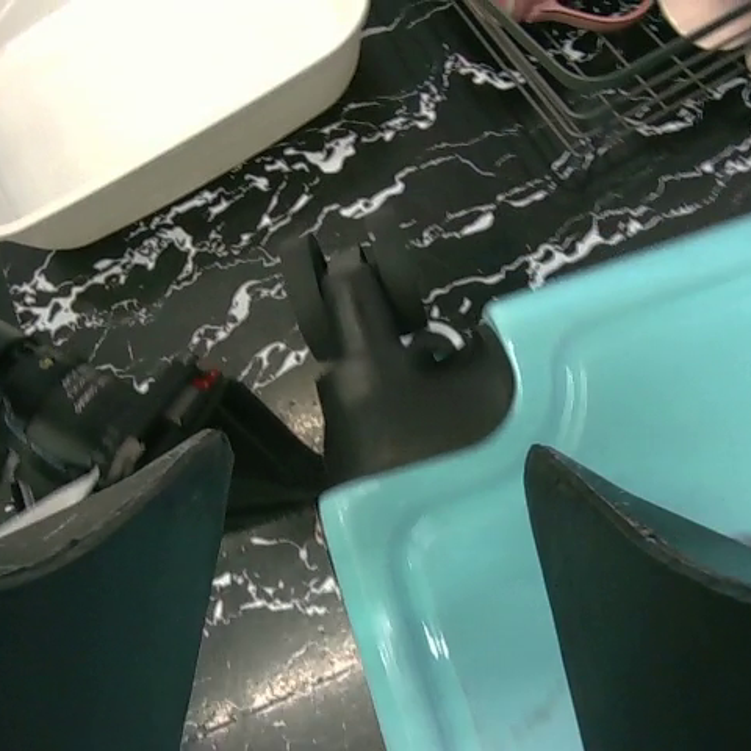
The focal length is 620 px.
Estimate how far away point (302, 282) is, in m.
0.231
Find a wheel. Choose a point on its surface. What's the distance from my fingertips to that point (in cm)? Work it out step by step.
Where the fingertips would meet: at (372, 462), depth ≈ 14.9 cm
Wheel: at (305, 266), depth ≈ 23.3 cm
Ahead = object depth − fingertip depth = 23.3 − 14.9 = 8.4 cm
Right of the fingertips ≈ -2.6 cm
Down from the fingertips ≈ -6.3 cm
Total distance = √(ahead² + right² + down²) = √(8.4² + (-2.6)² + (-6.3)²) = 10.8 cm
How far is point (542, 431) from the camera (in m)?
0.186
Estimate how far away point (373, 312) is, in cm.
22.2
